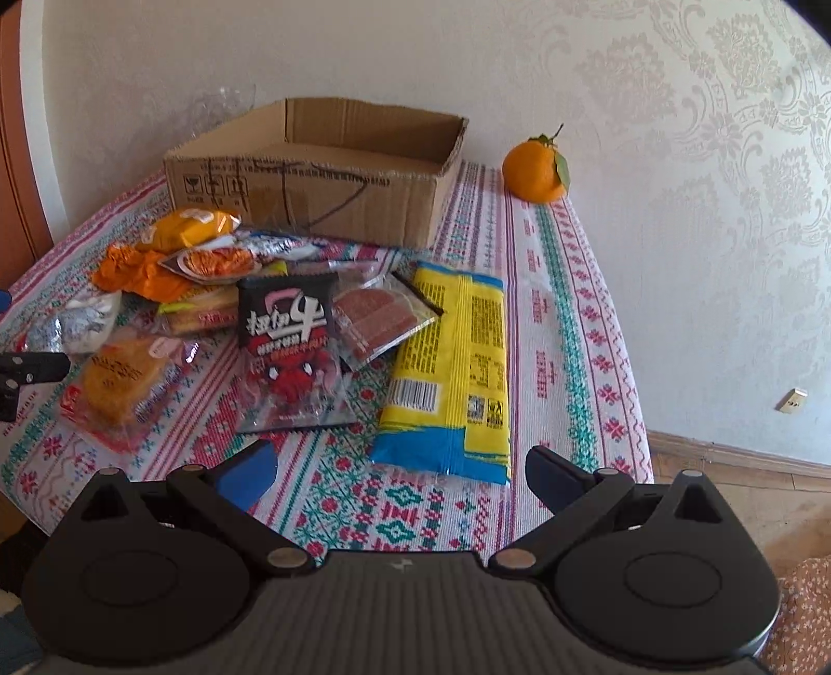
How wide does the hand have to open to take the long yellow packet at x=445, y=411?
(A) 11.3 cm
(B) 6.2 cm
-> (B) 6.2 cm
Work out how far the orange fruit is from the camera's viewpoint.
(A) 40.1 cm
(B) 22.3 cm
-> (A) 40.1 cm
